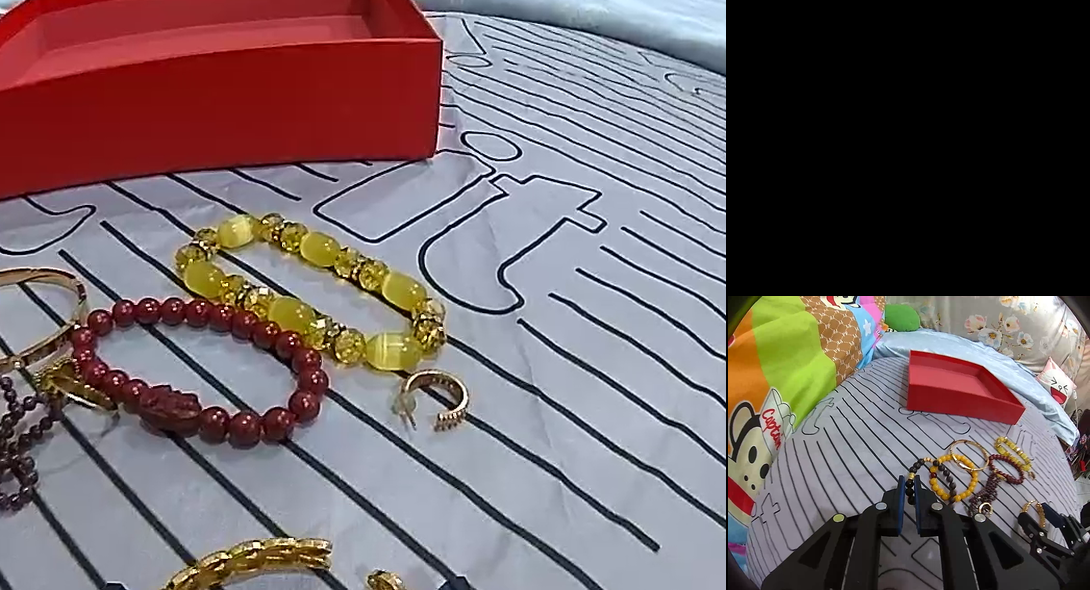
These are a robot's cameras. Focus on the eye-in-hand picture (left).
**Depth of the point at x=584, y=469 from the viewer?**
146 millimetres.

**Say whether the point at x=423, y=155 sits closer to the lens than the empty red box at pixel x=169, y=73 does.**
No.

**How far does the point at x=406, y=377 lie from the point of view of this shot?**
168 millimetres.

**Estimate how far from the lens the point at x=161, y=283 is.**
197 millimetres.

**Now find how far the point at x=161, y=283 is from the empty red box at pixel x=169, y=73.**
81 millimetres.

